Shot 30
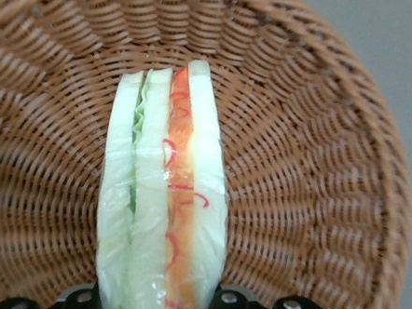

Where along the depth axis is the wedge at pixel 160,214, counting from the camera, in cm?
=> 13.4 centimetres
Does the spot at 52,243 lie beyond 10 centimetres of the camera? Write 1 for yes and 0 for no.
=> 1
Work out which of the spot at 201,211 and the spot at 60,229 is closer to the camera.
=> The spot at 201,211
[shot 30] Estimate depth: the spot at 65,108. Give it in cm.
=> 22.3 centimetres
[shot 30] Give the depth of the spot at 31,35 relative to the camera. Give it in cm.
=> 19.3 centimetres
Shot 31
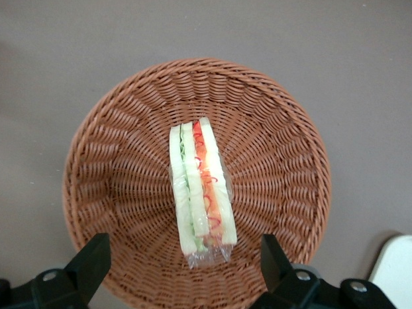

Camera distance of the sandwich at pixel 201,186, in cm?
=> 23.7 centimetres
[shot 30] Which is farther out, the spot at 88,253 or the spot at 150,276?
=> The spot at 88,253
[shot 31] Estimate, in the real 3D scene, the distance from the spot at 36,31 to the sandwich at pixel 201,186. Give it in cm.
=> 28.1 centimetres
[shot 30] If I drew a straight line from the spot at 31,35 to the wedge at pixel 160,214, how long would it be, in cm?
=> 13.2 centimetres
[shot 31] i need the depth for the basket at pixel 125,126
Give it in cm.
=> 30.5 centimetres
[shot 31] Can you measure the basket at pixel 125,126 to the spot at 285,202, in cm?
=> 21.9 centimetres
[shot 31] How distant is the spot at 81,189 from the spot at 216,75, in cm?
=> 19.4 centimetres
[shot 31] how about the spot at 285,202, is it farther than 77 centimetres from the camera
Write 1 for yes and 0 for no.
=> 0
